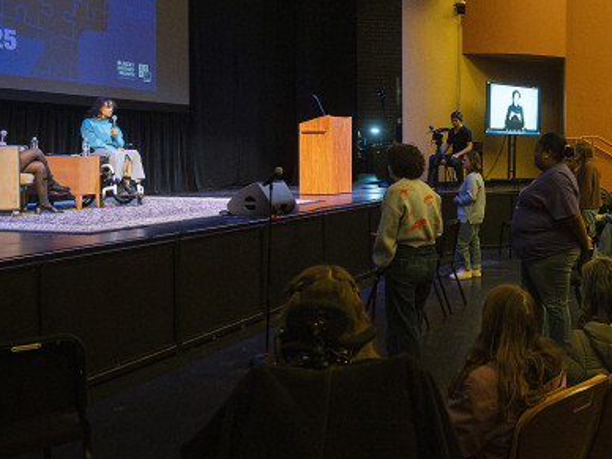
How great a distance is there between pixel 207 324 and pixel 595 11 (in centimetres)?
853

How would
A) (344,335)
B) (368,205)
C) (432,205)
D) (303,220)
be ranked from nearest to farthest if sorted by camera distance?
(344,335) < (432,205) < (303,220) < (368,205)

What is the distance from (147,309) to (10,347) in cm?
193

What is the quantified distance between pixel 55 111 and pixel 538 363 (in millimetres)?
7348

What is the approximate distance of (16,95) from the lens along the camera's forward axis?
7100 mm

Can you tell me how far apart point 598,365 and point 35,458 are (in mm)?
2417

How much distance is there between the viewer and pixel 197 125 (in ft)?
33.4

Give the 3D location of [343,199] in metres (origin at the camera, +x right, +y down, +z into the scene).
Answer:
(0.42, -0.33, 7.44)

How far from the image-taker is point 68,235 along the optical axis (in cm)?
475

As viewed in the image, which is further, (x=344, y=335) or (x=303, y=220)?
(x=303, y=220)

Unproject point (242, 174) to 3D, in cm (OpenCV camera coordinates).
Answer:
(-88, -88, 1114)

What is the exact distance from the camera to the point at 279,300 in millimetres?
5553

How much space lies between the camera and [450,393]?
2220 mm

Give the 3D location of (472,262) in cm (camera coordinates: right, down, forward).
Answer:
(171, 33, 722)

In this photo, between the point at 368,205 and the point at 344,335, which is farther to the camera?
the point at 368,205

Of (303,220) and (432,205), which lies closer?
(432,205)

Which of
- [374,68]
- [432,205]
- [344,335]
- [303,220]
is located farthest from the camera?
[374,68]

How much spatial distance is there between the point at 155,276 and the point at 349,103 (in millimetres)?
6906

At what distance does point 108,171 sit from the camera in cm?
749

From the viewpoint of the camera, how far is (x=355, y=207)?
671 cm

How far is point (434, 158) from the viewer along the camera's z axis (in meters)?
9.30

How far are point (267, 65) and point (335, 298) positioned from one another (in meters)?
9.43

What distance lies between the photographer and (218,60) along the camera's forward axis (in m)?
10.2
